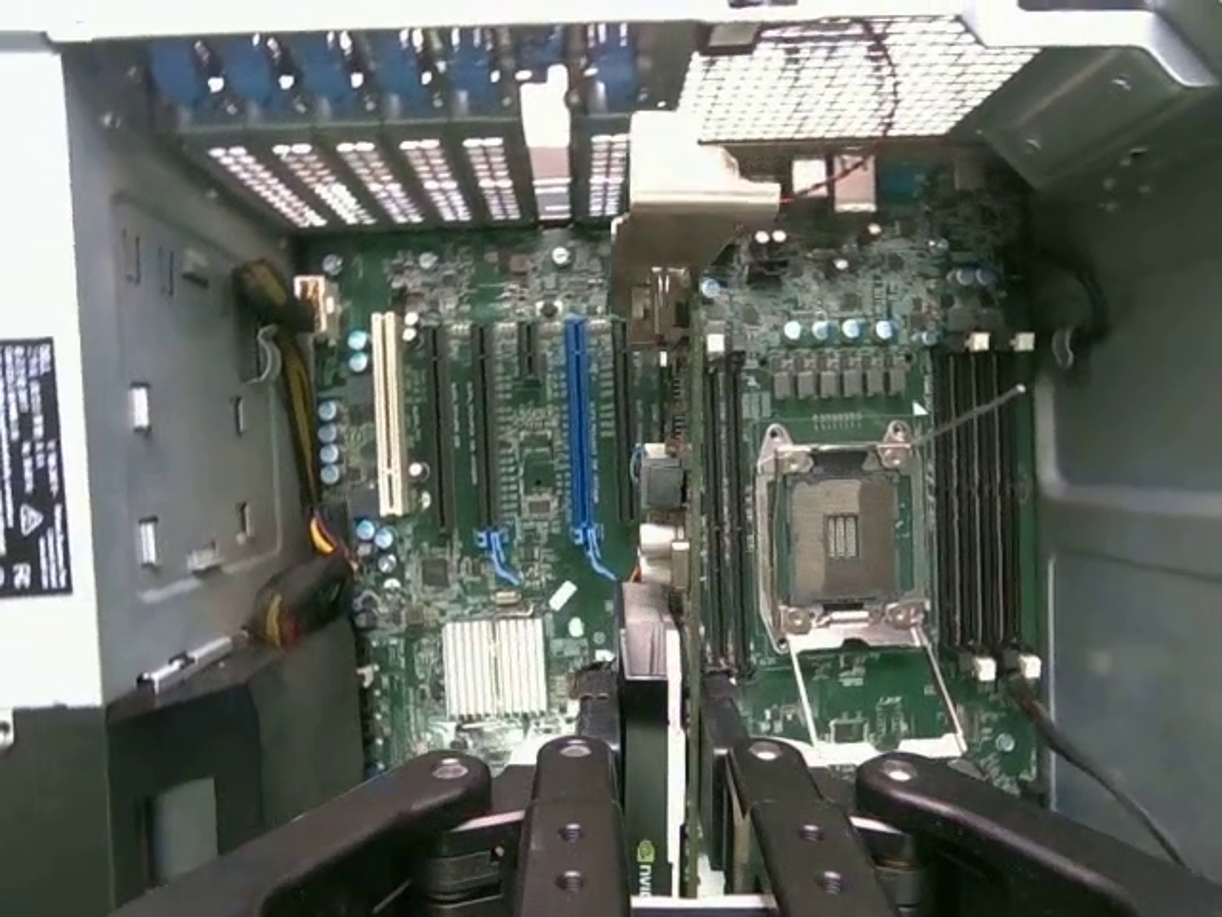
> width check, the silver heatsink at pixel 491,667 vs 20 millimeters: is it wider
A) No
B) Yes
B
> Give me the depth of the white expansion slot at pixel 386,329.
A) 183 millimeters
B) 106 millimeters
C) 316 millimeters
C
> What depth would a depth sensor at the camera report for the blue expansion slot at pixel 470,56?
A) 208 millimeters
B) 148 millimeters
A
